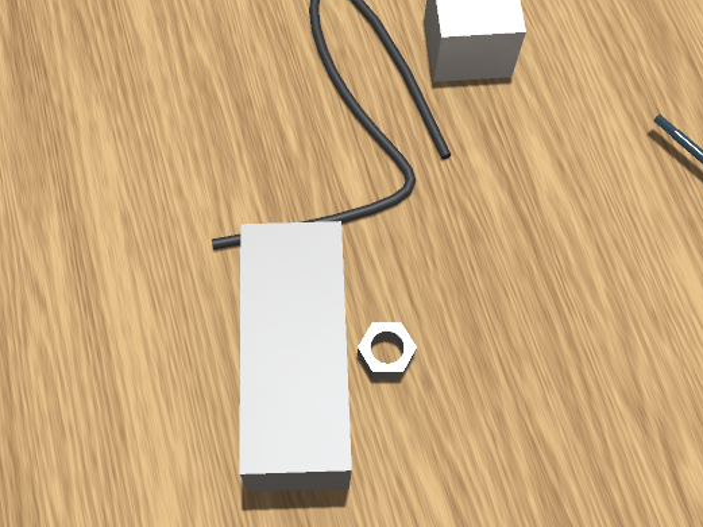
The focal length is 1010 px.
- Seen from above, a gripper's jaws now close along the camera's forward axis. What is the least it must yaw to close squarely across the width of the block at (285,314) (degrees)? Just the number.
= 88
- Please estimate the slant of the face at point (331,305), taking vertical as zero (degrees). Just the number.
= 90
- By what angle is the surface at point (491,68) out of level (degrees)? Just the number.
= 90
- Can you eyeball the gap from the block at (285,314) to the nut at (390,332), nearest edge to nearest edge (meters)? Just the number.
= 0.005
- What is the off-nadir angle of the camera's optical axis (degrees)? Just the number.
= 21
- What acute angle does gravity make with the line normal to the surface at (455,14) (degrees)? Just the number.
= 0
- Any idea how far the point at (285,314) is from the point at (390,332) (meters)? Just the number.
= 0.049
